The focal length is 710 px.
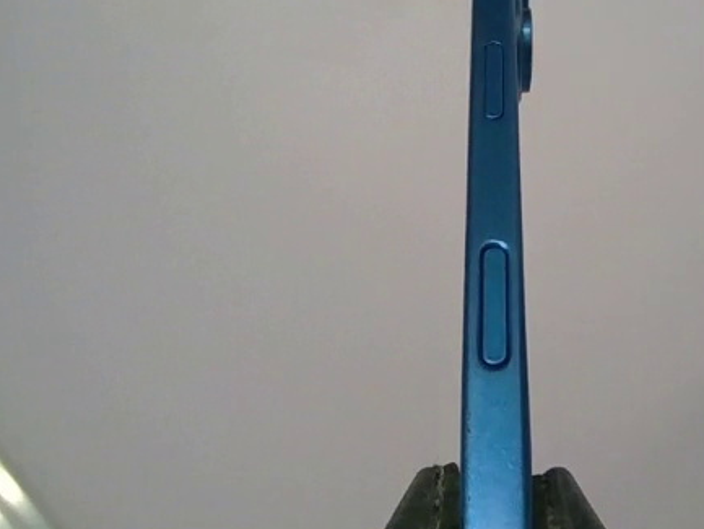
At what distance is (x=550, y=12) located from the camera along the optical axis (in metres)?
0.444

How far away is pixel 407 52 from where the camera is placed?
0.482 meters

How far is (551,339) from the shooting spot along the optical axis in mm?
464

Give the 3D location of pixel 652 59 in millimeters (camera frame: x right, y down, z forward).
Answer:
(192, -132, 422)

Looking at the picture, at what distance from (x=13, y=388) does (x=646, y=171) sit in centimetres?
52.0

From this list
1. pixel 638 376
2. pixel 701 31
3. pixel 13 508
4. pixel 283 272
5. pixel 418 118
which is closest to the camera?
pixel 701 31

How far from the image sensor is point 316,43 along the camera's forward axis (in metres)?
0.505

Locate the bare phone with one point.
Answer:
[496,271]

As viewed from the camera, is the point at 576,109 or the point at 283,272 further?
the point at 283,272

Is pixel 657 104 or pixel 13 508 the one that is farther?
pixel 13 508

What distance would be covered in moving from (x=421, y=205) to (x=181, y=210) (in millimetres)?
185

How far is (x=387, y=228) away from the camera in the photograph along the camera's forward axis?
1.634ft

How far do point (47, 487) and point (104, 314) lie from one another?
154 mm

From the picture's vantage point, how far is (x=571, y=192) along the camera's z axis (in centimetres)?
45.0

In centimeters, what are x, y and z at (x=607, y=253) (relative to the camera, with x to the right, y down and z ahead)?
(16.8, -0.7, 44.5)

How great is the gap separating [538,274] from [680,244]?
0.095 m

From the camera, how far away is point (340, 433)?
20.64 inches

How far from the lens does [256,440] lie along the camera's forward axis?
547mm
